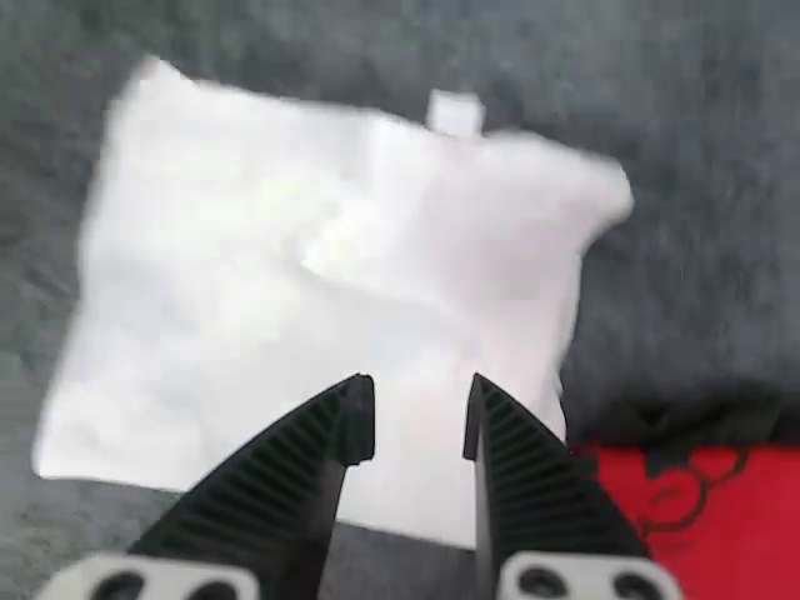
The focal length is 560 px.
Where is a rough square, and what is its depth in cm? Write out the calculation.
Position in the image: (314, 276)
Endpoints: (78, 257), (568, 339)
Size in the image = √((568 - 78)² + (339 - 257)²) = 497 px
True size ≈ 17.7 cm
Distance = focal length × true size / size in the image = 560 × 17.7 / 497 = 19.9 cm
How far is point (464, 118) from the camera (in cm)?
19.3
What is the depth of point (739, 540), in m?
0.194
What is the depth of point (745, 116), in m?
0.202
